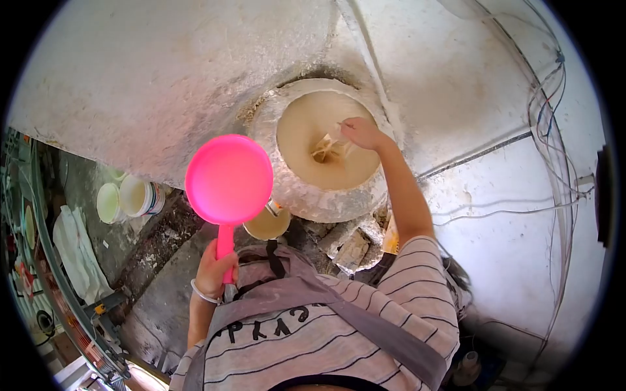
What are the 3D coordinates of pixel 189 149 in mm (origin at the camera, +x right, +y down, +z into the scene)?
(-346, -143, 517)

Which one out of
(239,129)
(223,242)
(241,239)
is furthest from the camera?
(241,239)

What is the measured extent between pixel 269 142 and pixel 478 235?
0.92 m

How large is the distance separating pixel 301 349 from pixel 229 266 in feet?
0.68

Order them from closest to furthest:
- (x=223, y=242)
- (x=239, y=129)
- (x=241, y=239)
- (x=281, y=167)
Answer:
(x=223, y=242), (x=281, y=167), (x=239, y=129), (x=241, y=239)

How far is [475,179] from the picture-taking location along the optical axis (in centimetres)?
50.8

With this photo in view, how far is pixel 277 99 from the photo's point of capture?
609mm

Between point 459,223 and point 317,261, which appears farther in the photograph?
point 317,261

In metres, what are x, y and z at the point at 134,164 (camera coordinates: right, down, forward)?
(-0.403, -0.076, 0.339)

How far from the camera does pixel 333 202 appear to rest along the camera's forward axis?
585 mm

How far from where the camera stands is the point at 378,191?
2.049 feet

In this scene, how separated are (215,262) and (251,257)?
25.7cm

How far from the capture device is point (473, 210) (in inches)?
23.35

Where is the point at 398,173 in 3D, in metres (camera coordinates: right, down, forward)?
(0.171, -0.044, 0.342)

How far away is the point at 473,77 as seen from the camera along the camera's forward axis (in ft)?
0.95

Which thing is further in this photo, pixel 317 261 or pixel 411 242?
pixel 317 261

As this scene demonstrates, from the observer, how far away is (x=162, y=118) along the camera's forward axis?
1.097 ft

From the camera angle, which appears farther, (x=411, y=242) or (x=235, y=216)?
(x=235, y=216)

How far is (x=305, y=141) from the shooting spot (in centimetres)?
74.6

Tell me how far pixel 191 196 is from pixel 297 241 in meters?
1.07

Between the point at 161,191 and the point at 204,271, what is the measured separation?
112.3 centimetres

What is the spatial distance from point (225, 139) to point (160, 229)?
1.34 metres

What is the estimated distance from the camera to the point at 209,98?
1.355 ft
